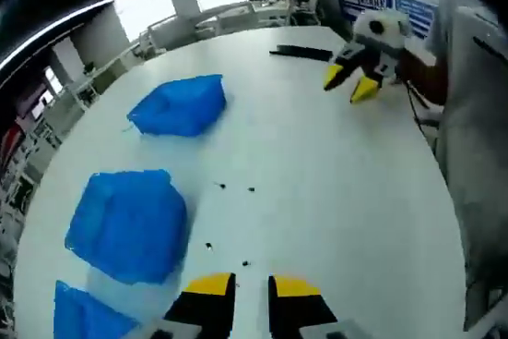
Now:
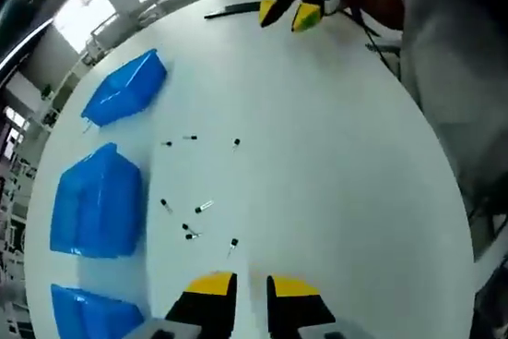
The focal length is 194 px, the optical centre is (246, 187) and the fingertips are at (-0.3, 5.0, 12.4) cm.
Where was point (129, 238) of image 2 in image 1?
[161, 272]
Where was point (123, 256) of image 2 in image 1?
[150, 283]
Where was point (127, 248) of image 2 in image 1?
[158, 279]
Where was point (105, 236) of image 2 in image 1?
[133, 259]
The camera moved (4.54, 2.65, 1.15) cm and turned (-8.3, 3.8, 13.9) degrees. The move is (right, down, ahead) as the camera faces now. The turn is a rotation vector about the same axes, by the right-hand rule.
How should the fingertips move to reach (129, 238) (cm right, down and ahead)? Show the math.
Same point in image 1: (161, 272)
Lens distortion: too large to triangulate
Depth ≈ 17.4 cm
Right of the camera ≈ -12.4 cm
Down from the camera ≈ 5.5 cm
From the fingertips = (right, down, depth) − fingertips = (-12.4, 5.5, 17.4) − (-0.3, 5.0, 12.4) = (-12.1, 0.5, 5.0) cm
Between the fingers? no
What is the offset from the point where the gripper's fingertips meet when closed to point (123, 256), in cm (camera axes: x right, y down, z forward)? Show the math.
Same point in image 1: (150, 283)
Lens distortion: too large to triangulate
Depth ≈ 18.2 cm
Right of the camera ≈ -14.3 cm
Down from the camera ≈ 8.0 cm
From the fingertips = (right, down, depth) − fingertips = (-14.3, 8.0, 18.2) − (-0.3, 5.0, 12.4) = (-14.0, 3.0, 5.8) cm
Between the fingers? no
